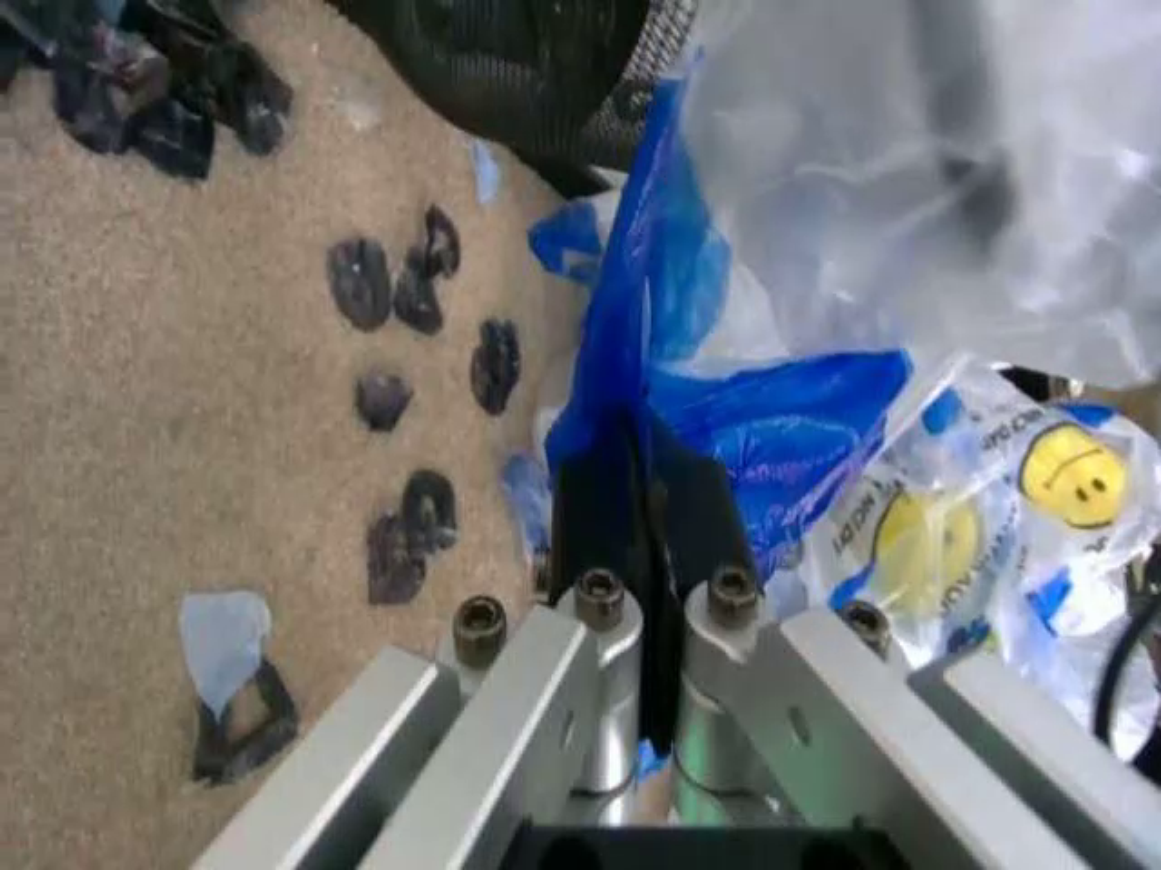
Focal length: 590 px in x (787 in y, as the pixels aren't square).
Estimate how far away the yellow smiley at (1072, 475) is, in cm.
63.9
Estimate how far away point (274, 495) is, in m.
0.419
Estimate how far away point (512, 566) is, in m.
0.604
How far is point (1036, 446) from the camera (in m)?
0.673
